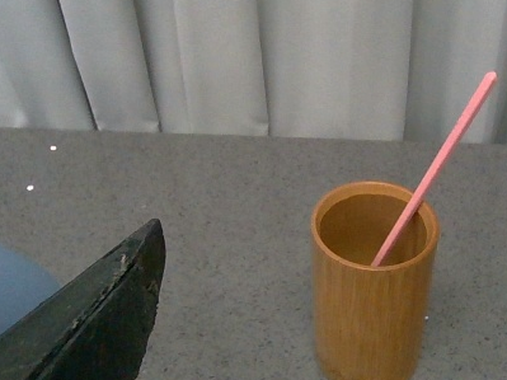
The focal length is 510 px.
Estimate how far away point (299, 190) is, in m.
0.548
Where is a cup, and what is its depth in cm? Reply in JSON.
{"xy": [369, 309], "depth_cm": 30.6}
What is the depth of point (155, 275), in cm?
9.5
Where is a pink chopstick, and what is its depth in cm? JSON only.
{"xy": [488, 81], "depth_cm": 31.2}
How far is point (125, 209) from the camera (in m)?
0.524
